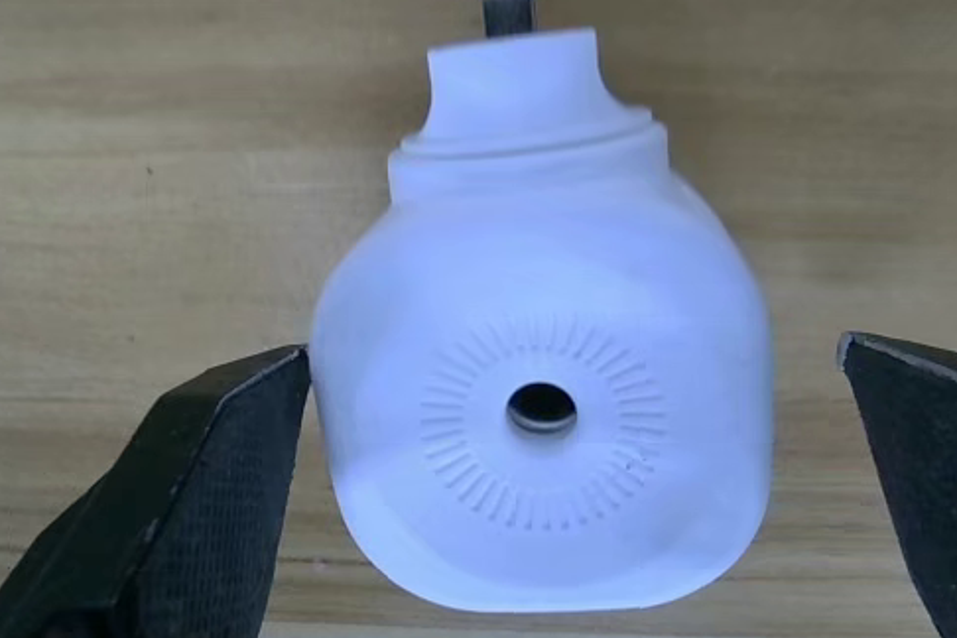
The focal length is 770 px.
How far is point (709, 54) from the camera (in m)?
0.111
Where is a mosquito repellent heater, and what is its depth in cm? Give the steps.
Location: (542, 408)
Opposite edges: (541, 32), (541, 611)
Span in the image = 611 - 32 = 579 px
Real span ~ 7.1 cm
Distance = focal length * real span / span in the image = 770 * 7.1 / 579 = 9.4 cm
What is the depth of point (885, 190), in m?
0.116
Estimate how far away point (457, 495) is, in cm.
9.6
